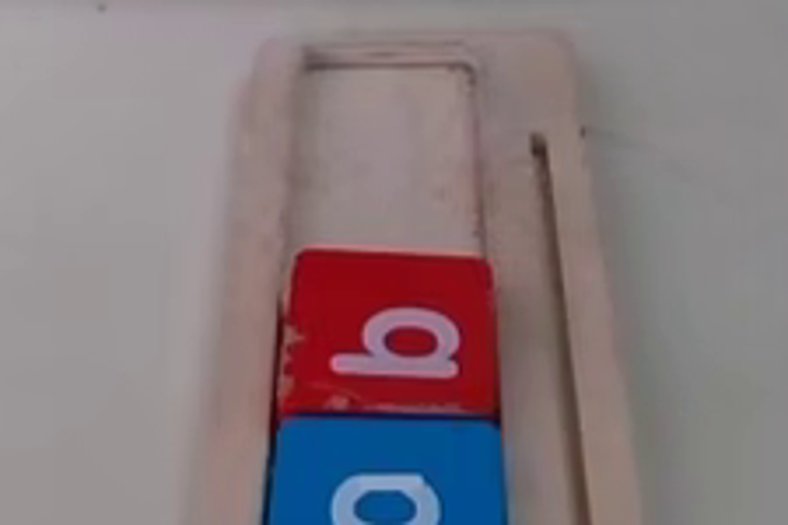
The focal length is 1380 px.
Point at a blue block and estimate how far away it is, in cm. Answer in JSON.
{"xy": [390, 519], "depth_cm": 18.4}
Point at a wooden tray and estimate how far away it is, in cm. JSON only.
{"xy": [372, 141], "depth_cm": 24.9}
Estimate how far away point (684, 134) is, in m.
0.250
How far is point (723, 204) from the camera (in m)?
0.236
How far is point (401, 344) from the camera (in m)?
0.205
